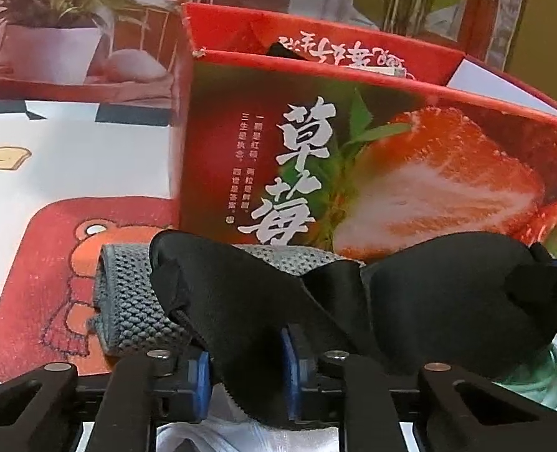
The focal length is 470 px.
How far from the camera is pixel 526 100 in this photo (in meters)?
0.35

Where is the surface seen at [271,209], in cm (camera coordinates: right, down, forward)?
(-0.4, -0.9, 24.2)

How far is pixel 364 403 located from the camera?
0.262 feet

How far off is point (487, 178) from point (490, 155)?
0.01 metres

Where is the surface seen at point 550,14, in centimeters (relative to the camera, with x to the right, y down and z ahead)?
(45.8, -34.7, 60.9)

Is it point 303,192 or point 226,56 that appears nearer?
point 226,56

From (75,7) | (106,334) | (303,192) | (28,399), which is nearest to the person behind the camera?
(28,399)

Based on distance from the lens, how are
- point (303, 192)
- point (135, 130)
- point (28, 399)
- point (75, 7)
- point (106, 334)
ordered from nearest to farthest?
point (28, 399), point (106, 334), point (303, 192), point (135, 130), point (75, 7)

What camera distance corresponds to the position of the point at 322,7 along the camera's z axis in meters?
0.59

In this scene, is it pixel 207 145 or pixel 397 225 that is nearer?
pixel 207 145

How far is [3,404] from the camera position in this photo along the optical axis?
0.235 feet

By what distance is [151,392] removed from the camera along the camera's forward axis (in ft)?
0.28

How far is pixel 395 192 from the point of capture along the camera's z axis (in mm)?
251

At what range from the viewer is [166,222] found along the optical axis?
296 mm

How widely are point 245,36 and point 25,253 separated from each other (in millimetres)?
265

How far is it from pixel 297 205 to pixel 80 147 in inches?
8.80

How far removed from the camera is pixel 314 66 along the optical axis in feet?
0.67

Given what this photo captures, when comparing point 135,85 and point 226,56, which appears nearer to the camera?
point 226,56

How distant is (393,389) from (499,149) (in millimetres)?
207

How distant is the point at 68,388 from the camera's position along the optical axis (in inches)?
3.20

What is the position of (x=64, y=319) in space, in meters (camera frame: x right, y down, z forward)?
(-0.106, 0.047, 0.208)

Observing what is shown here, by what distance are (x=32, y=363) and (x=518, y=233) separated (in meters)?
0.30

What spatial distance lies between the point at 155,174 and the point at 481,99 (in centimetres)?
24.2
